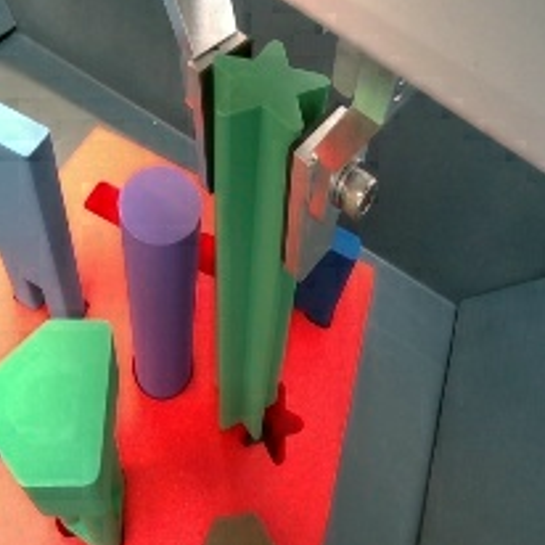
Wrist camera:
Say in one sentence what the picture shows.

A robot gripper holds a green star-shaped peg above a red board with matching cut-outs, with other coloured pegs standing around it.

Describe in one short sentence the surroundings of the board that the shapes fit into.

The board sits in a grey bin or enclosure with sloping sides.

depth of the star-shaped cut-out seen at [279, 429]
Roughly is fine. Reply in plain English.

Approximately 23 centimetres.

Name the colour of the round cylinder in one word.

Purple

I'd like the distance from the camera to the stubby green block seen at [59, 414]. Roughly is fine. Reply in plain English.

Around 11 centimetres.

